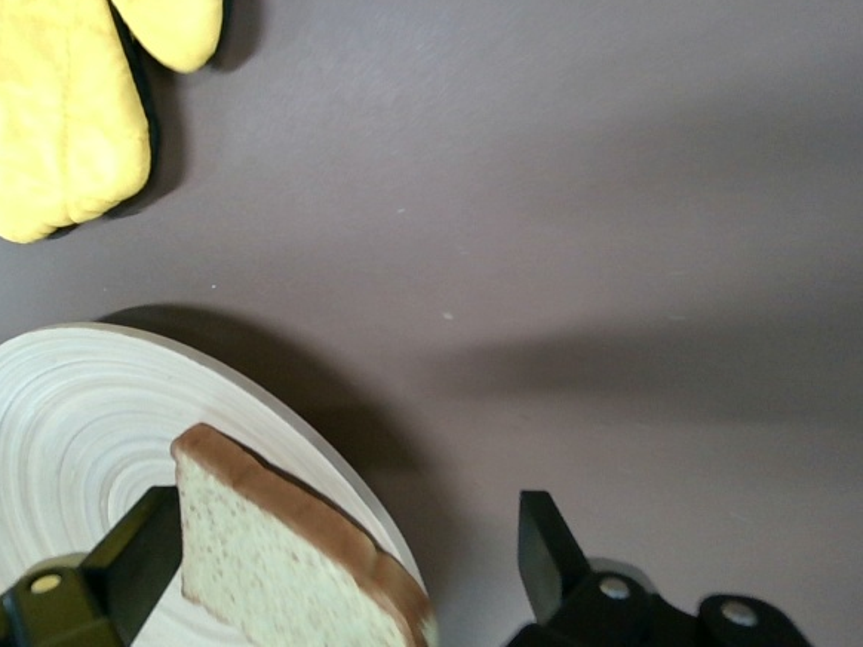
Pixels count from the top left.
<question>lateral offset of the yellow quilted oven mitt from the end effector's fingertips. Answer in centimetres. A rough figure will do.</question>
<answer>14 cm to the left.</answer>
<question>Are the gripper fingertips closer than 8.4 cm to the bread slice? Reply YES or NO.</question>
<answer>NO.</answer>
<question>The plate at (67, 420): nearer than 36 cm to the end effector's fingertips? Reply YES or NO.</question>
<answer>YES.</answer>
